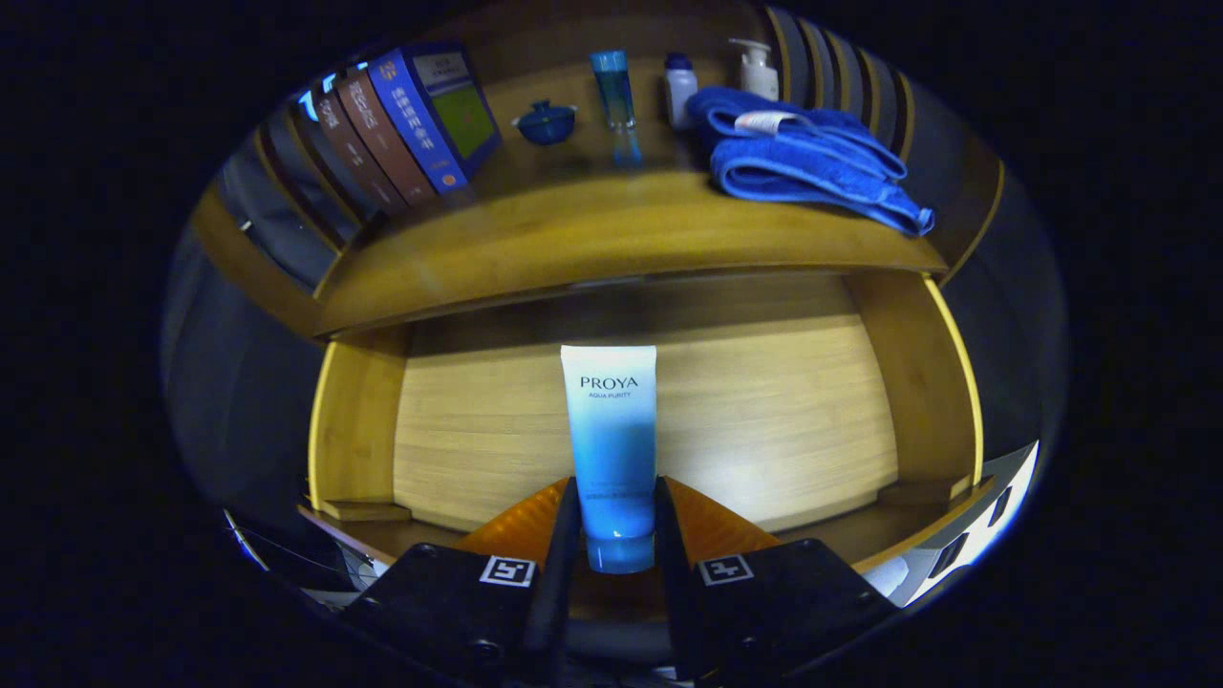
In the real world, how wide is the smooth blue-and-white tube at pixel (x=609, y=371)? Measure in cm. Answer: ~3.4 cm.
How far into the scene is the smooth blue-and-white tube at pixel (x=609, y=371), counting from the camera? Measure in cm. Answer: ~12.3 cm.
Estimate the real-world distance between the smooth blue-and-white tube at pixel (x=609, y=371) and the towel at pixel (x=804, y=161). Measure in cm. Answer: ~19.0 cm.
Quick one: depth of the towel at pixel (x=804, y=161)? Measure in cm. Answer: ~13.0 cm.
